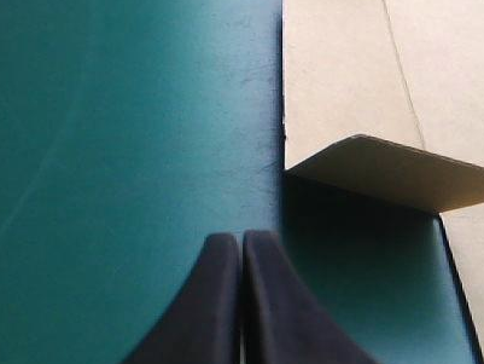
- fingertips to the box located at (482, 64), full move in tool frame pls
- It's 19.5 centimeters to the right, 5.5 centimeters down and 35.3 centimeters forward.
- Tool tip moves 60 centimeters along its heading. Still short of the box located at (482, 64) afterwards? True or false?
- False.
